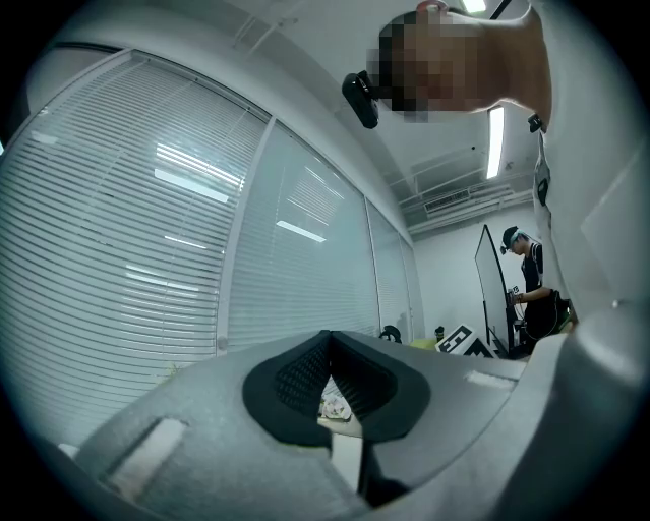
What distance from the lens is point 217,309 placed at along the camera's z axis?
393 millimetres

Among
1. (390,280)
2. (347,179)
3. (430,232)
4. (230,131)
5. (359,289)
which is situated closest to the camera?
(230,131)

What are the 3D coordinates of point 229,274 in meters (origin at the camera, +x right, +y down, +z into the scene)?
(-0.307, 0.045, 0.446)

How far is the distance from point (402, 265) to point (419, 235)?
64.59 inches

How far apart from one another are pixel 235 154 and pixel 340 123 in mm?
1956

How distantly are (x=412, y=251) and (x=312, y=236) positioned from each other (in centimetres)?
288.4

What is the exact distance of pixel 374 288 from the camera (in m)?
1.208

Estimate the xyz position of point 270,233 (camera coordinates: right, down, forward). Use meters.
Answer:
(-0.229, -0.112, 0.613)

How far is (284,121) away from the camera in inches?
32.32

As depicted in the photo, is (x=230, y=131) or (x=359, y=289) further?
(x=359, y=289)

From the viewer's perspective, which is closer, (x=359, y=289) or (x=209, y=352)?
(x=209, y=352)

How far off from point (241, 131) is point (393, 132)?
2076 millimetres

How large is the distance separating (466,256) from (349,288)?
3066mm

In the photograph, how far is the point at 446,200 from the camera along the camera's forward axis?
2.371 m

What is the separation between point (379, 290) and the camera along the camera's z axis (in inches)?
49.74

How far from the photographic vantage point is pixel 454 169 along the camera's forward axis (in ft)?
6.759

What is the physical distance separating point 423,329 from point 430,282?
94.8cm

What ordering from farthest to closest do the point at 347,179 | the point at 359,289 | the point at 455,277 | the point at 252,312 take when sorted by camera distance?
1. the point at 455,277
2. the point at 347,179
3. the point at 359,289
4. the point at 252,312

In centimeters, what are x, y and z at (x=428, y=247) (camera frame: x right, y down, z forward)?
(225.2, -27.3, 295.7)

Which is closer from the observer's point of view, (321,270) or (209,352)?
(209,352)

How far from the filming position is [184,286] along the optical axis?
13.38 inches

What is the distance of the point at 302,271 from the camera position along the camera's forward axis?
0.699 meters

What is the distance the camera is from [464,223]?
2.568 m
